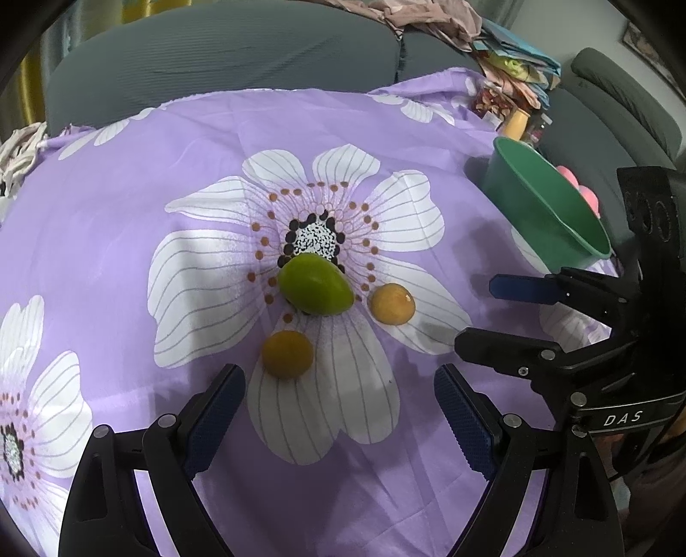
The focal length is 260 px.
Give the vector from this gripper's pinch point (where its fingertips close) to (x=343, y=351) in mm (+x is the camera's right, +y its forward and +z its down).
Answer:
(1, 24, 0)

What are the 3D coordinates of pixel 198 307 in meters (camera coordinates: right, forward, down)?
(-0.073, 0.121, 0.007)

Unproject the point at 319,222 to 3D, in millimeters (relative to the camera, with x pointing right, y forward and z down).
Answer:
(-16, 179, -50)

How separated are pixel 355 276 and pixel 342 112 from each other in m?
0.290

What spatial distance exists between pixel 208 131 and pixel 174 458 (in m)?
0.302

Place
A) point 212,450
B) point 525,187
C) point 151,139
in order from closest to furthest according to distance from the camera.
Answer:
point 212,450 < point 525,187 < point 151,139

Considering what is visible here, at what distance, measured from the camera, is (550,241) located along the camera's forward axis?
0.197 meters

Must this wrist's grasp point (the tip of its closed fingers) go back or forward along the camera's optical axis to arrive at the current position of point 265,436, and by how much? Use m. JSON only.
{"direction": "back", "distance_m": 0.022}

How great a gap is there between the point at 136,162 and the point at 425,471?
1.201 ft

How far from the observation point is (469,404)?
0.262 ft

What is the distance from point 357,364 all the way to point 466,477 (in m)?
0.102

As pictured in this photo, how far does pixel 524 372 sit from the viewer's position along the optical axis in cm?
9.2

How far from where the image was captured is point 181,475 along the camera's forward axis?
4.5 centimetres

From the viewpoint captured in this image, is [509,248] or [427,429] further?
[509,248]

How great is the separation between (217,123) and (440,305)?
320 millimetres

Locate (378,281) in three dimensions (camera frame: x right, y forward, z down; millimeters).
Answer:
(26, 187, -9)

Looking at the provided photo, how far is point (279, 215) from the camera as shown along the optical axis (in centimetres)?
16.7

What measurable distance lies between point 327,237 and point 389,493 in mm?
167

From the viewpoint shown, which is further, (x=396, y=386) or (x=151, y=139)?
(x=151, y=139)

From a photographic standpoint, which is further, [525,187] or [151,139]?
[151,139]

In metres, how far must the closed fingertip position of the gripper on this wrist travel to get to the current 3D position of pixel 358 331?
0.037

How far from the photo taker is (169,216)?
140 millimetres

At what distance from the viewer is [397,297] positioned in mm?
156

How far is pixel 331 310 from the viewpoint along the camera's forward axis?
5.95 inches

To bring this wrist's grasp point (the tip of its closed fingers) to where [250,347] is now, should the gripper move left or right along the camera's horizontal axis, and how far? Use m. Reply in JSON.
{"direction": "left", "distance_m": 0.049}

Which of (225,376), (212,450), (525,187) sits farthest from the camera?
(525,187)

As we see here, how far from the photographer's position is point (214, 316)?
127 millimetres
